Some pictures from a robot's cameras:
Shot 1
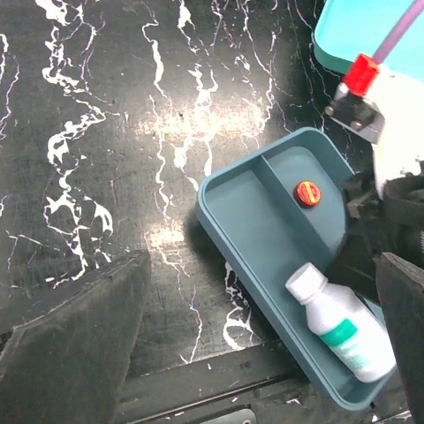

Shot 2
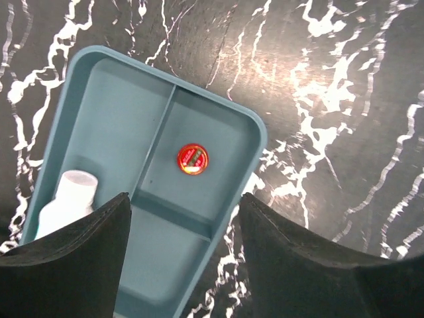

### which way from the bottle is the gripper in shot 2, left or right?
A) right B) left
A)

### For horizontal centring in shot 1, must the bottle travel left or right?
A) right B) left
B)

